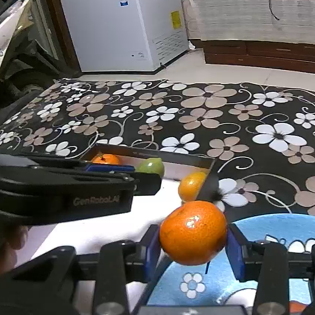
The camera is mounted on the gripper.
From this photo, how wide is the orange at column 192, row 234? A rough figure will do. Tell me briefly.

34 mm

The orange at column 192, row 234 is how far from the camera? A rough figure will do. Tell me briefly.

Approximately 125 mm.

